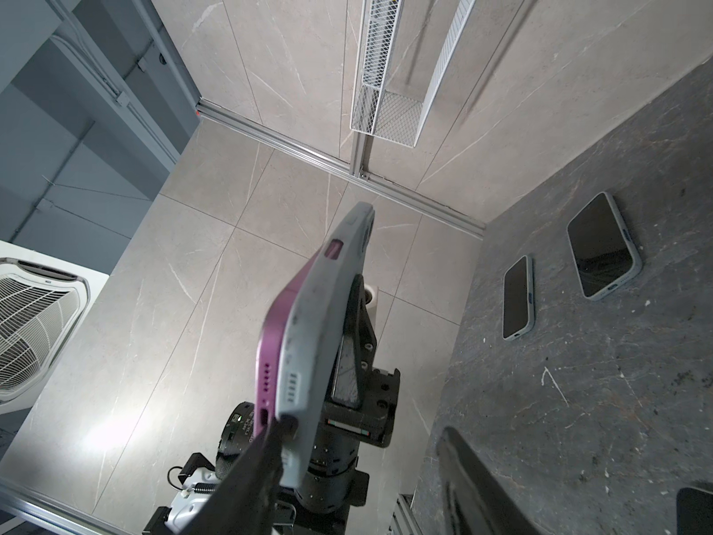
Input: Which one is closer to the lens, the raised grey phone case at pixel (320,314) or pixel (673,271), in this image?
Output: raised grey phone case at pixel (320,314)
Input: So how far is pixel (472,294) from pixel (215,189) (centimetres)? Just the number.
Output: 78.7
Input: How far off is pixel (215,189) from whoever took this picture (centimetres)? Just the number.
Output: 89.7
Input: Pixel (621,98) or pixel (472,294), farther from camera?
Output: pixel (472,294)
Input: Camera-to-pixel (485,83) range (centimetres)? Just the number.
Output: 53.0
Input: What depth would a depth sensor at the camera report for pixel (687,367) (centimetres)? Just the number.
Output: 26.4
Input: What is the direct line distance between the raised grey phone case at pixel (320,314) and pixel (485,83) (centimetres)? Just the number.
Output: 59.7
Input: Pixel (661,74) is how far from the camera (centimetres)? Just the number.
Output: 41.2
